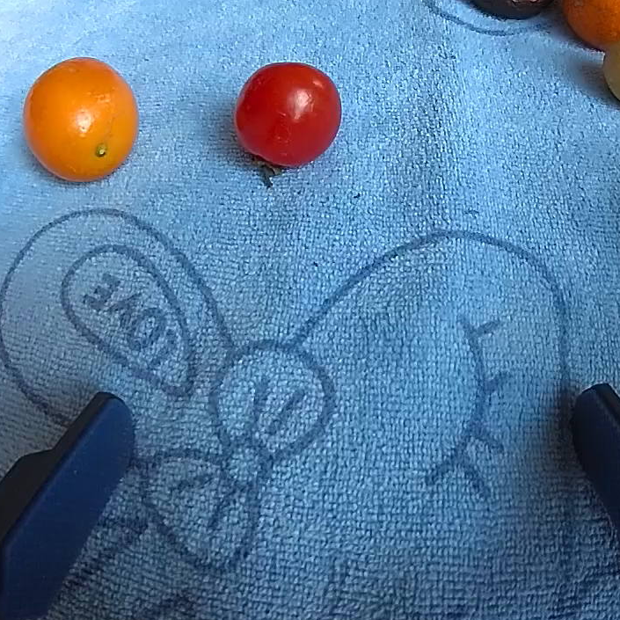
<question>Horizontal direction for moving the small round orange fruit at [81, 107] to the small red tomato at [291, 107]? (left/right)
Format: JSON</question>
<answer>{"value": "right"}</answer>
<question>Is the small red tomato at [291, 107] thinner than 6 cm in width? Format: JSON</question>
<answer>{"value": true}</answer>
